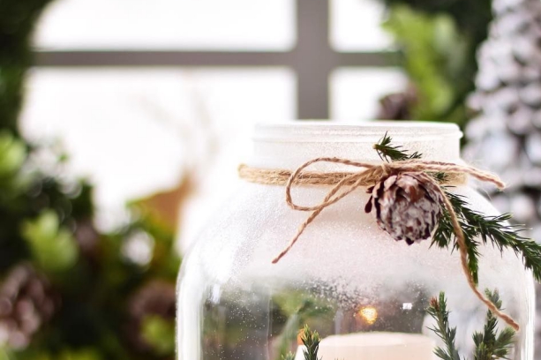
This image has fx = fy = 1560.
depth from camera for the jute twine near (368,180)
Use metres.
About 0.669 metres
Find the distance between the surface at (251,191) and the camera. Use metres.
About 0.715 metres
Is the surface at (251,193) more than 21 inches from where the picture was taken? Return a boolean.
True
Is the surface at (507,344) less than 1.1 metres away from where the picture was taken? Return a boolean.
True
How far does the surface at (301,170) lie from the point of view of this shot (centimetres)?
About 67.9 centimetres
